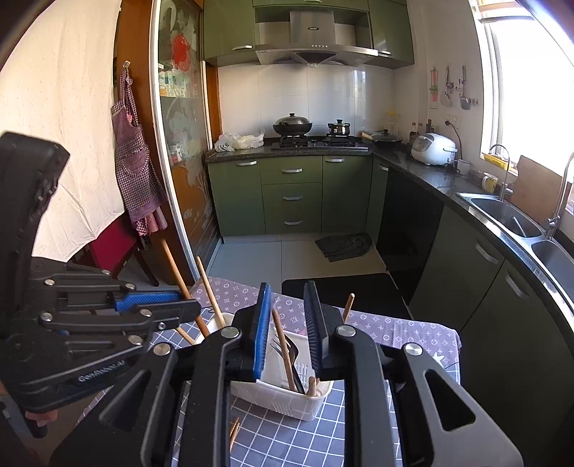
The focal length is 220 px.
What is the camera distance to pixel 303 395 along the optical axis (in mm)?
156

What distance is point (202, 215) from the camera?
5.088ft

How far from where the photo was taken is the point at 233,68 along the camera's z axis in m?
1.574

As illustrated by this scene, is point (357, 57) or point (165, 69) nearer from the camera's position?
point (165, 69)

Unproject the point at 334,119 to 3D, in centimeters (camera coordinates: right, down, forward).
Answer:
(46.9, -112.0, 185.6)

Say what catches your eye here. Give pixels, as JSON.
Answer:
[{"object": "dark fork", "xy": [293, 348]}]

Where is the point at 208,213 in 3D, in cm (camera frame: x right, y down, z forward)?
(-60.7, -18.8, 167.4)

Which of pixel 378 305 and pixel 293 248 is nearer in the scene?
pixel 378 305

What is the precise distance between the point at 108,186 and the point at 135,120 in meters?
0.380

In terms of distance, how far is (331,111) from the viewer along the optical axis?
1.819m

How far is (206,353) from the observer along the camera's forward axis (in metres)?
0.065

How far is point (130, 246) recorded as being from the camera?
1211 mm

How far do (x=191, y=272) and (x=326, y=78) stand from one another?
6.562 feet

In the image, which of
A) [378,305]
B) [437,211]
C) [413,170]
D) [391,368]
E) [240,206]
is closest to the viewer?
[391,368]

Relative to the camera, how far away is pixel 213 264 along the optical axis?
5.646 ft

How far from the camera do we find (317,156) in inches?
60.33

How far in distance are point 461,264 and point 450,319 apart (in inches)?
9.98

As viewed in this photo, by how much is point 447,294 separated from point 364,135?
1.265 meters
